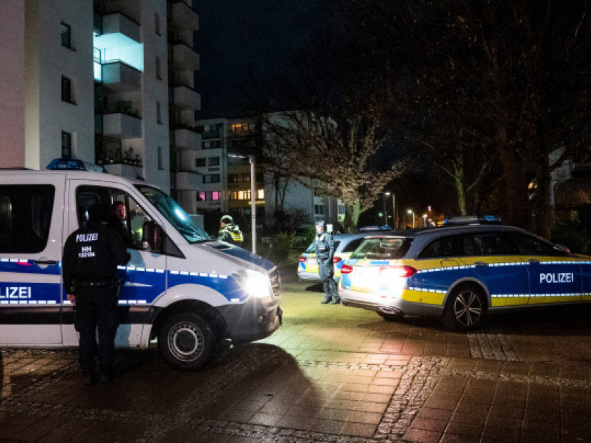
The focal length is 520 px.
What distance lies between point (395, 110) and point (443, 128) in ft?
11.8

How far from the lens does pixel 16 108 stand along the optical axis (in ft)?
47.1

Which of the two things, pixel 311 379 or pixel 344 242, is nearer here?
pixel 311 379

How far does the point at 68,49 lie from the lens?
75.4 feet

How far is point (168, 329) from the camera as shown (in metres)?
6.08

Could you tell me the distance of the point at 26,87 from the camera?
21.3 metres

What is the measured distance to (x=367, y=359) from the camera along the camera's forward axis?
21.5 feet

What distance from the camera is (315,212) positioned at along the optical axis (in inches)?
2616

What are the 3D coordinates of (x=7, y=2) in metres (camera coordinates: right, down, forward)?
(-7.68, -5.85, 14.20)

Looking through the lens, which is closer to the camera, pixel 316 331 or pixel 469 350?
pixel 469 350

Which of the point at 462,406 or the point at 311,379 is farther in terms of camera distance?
the point at 311,379

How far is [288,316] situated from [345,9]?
929 cm

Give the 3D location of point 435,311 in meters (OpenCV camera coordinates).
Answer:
(2.16, 1.39, 8.02)

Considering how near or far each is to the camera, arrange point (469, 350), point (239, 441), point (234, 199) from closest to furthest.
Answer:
1. point (239, 441)
2. point (469, 350)
3. point (234, 199)

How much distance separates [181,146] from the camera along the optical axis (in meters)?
36.4

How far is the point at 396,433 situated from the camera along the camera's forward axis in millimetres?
4199

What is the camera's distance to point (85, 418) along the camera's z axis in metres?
4.75

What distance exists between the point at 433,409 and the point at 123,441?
266 cm

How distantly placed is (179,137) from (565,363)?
108 ft

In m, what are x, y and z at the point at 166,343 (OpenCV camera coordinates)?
(-1.49, 1.40, 6.08)

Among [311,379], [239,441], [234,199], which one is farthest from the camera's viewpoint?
[234,199]

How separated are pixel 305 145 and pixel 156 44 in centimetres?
1065

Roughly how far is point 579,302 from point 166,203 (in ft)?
22.8
